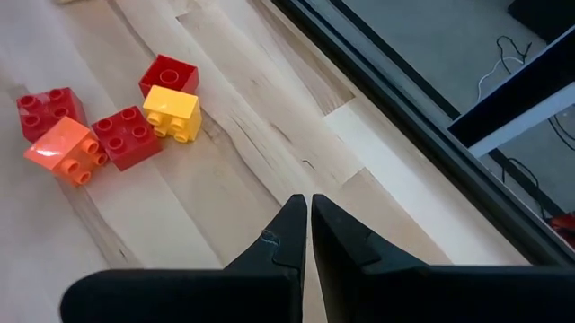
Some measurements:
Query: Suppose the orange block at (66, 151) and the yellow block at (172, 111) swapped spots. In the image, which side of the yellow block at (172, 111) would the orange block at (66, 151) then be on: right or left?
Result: Right.
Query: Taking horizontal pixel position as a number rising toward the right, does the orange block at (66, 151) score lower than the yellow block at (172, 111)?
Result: Yes.
